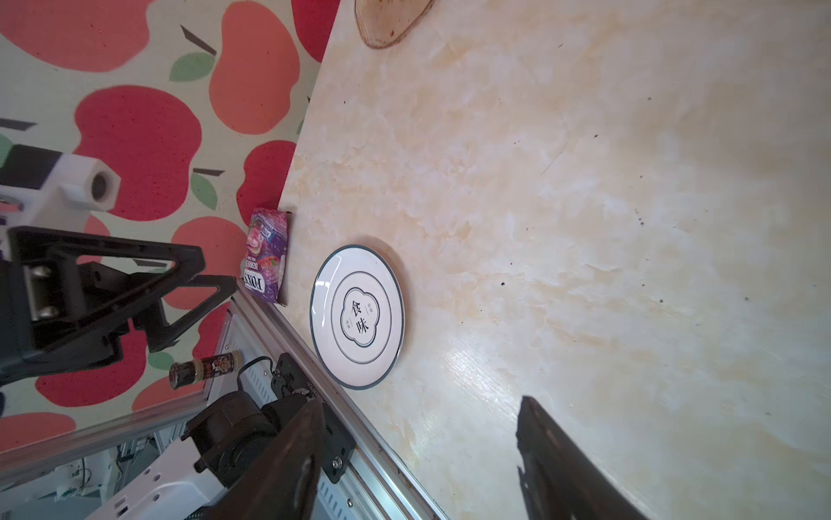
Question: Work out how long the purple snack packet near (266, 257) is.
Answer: 14.5 cm

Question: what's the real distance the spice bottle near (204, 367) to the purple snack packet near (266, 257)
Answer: 23.1 cm

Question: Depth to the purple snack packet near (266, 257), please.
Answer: 50.1 cm

